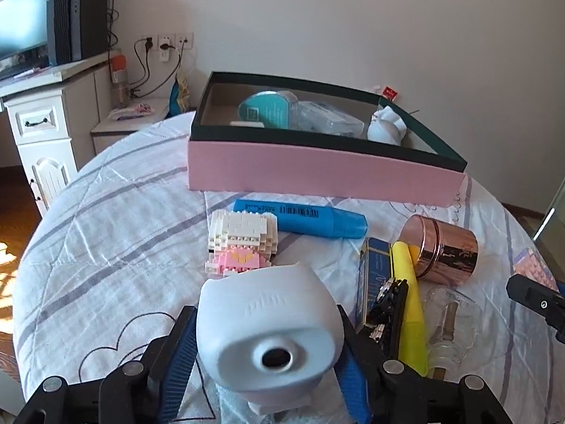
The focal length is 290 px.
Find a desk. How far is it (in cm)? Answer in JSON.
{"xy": [32, 94], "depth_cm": 68.5}
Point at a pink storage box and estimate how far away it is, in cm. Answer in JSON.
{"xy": [322, 168], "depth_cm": 23.8}
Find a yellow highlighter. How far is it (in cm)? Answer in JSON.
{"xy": [411, 304], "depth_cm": 14.7}
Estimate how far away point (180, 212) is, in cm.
21.3
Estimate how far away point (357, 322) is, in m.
0.155
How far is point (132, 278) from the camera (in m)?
0.162
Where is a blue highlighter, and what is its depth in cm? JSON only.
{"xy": [304, 218], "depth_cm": 20.7}
